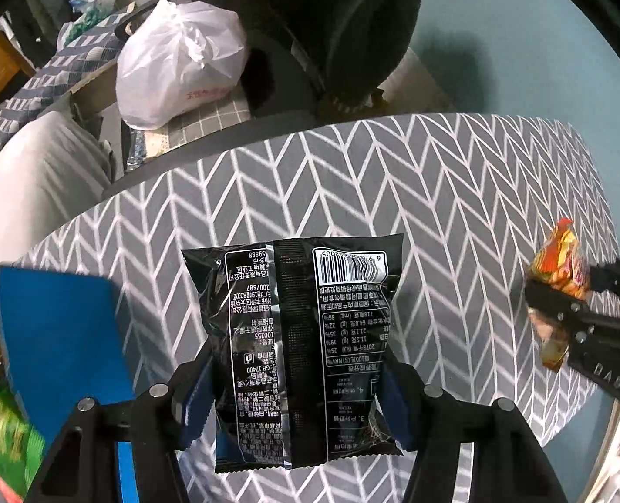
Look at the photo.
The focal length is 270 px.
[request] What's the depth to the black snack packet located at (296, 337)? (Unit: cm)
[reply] 9.2 cm
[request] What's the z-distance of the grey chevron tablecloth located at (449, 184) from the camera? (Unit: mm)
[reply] 196 mm
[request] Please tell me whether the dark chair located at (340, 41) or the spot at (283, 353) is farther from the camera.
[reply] The dark chair located at (340, 41)
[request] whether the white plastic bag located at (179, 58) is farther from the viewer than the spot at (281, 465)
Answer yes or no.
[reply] Yes
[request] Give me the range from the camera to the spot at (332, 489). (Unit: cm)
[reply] 15.4 cm
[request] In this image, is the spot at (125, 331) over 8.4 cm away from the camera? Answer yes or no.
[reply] Yes
